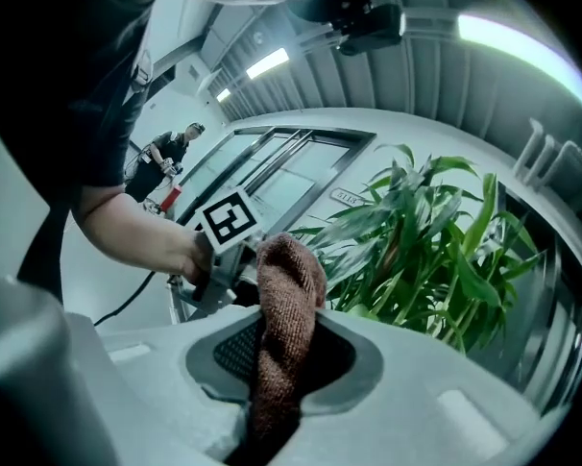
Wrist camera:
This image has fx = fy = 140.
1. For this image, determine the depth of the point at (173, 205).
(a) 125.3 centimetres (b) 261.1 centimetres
(b)
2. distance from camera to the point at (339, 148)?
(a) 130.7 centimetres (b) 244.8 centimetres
(a)
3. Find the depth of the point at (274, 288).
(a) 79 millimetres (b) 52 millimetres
(a)
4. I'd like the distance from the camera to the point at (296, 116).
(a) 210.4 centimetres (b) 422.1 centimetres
(a)
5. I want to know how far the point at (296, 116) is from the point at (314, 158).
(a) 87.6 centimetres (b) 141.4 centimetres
(b)
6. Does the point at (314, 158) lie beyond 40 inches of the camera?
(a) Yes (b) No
(a)
